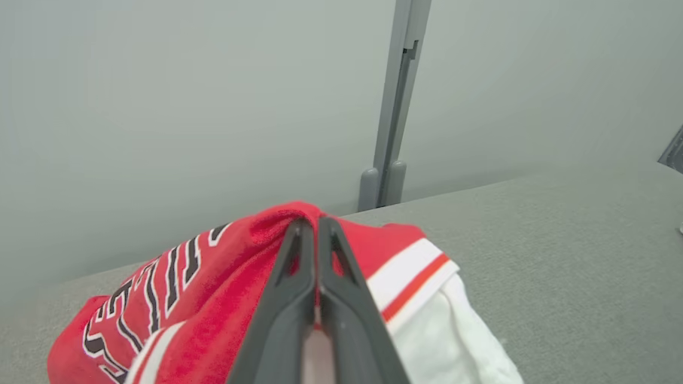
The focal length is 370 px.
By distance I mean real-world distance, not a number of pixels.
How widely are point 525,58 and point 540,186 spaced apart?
0.652 ft

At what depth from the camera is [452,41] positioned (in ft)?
1.613

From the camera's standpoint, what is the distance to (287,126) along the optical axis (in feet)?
1.579

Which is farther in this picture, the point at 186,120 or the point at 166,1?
the point at 186,120

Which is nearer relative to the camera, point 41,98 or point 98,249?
point 41,98

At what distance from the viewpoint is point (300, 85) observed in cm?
44.9

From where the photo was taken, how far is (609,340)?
14.66 inches

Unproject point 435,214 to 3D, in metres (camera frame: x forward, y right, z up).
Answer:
(0.526, 0.132, -0.033)

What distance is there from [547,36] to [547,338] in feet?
1.336

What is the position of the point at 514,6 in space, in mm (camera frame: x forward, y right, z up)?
(481, 220, 237)

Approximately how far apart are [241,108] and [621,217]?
21.69 inches

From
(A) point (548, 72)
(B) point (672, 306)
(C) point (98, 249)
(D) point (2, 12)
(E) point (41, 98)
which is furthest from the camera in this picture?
(A) point (548, 72)

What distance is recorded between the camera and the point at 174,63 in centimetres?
37.9

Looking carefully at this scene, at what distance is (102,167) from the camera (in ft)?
1.394

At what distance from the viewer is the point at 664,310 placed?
0.408m

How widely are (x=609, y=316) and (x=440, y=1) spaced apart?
400 millimetres

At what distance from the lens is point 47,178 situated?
1.346ft

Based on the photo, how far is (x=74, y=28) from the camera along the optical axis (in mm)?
328

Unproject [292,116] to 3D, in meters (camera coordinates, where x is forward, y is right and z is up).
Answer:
(0.475, -0.063, 0.097)

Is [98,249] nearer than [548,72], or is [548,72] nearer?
[98,249]

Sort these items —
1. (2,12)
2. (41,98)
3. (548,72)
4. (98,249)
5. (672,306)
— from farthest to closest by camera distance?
(548,72) > (98,249) > (672,306) > (41,98) > (2,12)

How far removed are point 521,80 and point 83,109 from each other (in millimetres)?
582

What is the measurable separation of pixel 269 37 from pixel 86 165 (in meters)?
0.259
